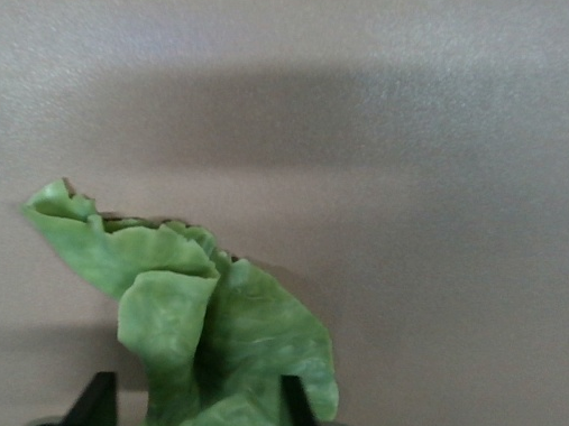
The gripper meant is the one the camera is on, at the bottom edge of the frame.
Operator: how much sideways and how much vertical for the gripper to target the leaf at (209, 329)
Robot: Just 0.5 cm to the right and 3.2 cm up.
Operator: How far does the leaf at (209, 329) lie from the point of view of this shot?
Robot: 15.5 cm.
